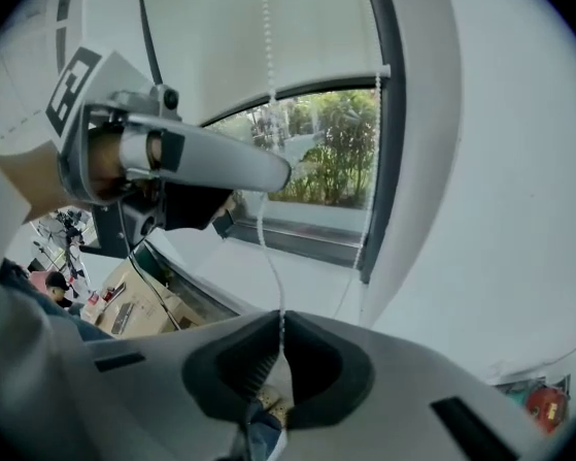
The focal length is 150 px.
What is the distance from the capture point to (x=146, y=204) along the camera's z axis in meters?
0.100

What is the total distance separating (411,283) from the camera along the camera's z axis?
152 mm

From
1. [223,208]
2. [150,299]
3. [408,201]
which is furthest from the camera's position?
[150,299]

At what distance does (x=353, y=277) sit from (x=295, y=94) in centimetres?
60.5

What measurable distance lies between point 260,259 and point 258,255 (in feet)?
0.099

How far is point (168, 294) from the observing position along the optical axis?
451 millimetres

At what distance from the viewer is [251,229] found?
2.708 ft

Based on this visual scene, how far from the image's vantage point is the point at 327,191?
0.622m

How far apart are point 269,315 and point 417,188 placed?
22.4 cm

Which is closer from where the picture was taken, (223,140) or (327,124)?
(223,140)

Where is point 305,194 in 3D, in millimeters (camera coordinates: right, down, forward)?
(78, -161, 683)

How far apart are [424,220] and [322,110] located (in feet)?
1.590

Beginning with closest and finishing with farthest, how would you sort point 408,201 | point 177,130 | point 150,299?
1. point 177,130
2. point 408,201
3. point 150,299

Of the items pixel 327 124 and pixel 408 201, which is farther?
pixel 327 124

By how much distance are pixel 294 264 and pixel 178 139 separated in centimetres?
61.5

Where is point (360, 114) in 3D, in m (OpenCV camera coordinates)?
(0.221, -0.354, 0.392)

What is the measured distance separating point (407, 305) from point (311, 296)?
1.279 feet

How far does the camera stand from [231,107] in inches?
14.50

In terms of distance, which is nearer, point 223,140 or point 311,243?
point 223,140

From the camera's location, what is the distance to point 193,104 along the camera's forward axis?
39.2cm

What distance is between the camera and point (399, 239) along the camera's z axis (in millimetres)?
231

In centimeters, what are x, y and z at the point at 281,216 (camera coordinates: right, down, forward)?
(-3.3, -7.8, 84.0)

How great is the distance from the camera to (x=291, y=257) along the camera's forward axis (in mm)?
673
